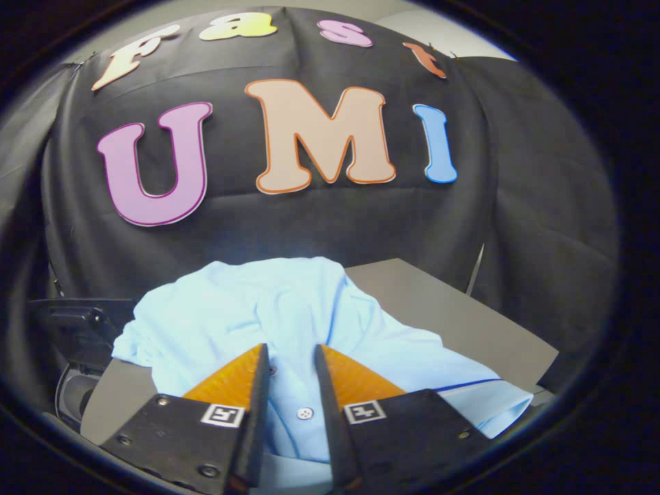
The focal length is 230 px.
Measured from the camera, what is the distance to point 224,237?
0.437 meters

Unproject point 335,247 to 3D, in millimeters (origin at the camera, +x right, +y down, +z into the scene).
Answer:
(14, 1, 521)

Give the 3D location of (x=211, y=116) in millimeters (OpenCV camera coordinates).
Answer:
(-224, -312, 336)

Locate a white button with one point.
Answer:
[304,413]

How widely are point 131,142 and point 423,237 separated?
2.583 feet

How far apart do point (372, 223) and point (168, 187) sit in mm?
470

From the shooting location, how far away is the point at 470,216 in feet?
2.161

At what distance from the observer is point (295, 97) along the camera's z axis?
0.367 meters

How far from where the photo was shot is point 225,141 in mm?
366

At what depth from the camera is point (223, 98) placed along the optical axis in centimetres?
32.8

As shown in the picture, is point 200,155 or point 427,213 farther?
point 427,213

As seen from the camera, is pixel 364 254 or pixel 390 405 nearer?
pixel 390 405

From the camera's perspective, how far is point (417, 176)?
0.541 meters

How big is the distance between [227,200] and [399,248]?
0.441 m

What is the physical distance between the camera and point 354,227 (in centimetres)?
51.9

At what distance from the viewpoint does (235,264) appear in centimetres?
46.2

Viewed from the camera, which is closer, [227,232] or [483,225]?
[227,232]

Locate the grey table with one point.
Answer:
(455, 316)

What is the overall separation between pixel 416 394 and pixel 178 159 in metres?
0.515
